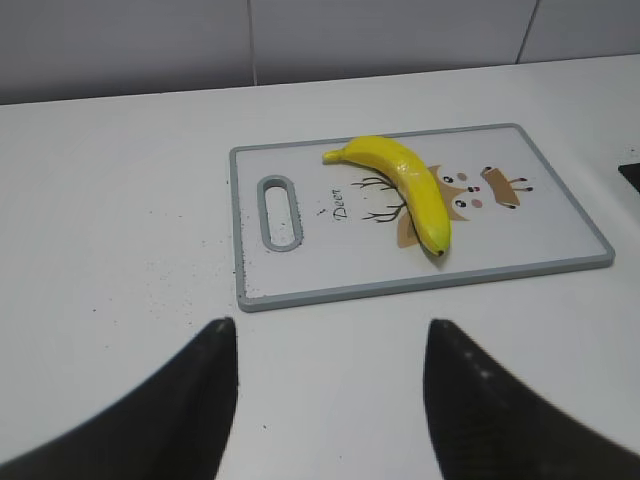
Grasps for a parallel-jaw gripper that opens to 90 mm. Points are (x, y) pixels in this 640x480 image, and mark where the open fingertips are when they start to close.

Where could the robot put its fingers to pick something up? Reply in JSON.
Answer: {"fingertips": [[383, 203], [436, 174]]}

